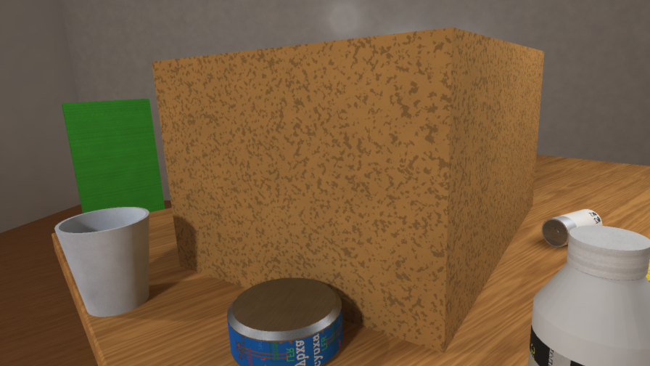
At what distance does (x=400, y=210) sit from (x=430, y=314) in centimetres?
7.8

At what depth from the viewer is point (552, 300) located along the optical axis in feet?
0.61

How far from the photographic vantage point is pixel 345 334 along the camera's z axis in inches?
12.66

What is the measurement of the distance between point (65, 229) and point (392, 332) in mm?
297

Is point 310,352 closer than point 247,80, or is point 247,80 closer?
point 310,352

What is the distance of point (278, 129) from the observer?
13.21 inches

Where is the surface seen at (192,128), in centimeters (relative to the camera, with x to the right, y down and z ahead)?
(-12.8, -5.3, 39.6)

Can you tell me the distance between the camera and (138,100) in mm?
1705

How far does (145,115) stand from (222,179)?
1520 mm

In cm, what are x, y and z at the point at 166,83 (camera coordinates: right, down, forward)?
(-15.6, -9.8, 40.3)

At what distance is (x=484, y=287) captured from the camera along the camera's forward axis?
1.259 feet

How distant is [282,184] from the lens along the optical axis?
0.35 metres

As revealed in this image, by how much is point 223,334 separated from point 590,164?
0.85 meters

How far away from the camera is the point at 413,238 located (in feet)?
0.94

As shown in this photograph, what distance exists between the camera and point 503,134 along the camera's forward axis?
390 millimetres

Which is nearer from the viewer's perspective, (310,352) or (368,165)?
(310,352)

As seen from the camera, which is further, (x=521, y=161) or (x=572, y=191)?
(x=572, y=191)
